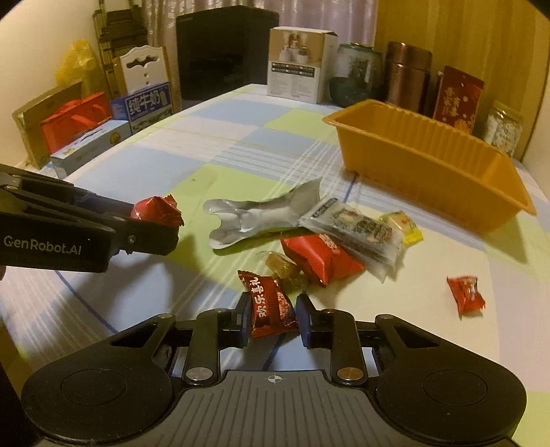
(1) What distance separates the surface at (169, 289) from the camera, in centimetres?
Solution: approximately 17.4 cm
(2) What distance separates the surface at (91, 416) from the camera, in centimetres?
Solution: approximately 3.4 cm
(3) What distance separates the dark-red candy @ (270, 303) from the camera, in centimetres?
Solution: approximately 13.7 cm
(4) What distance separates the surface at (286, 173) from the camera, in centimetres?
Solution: approximately 29.9 cm
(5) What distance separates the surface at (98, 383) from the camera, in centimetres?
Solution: approximately 4.4 cm
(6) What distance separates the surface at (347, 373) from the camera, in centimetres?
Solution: approximately 5.7 cm
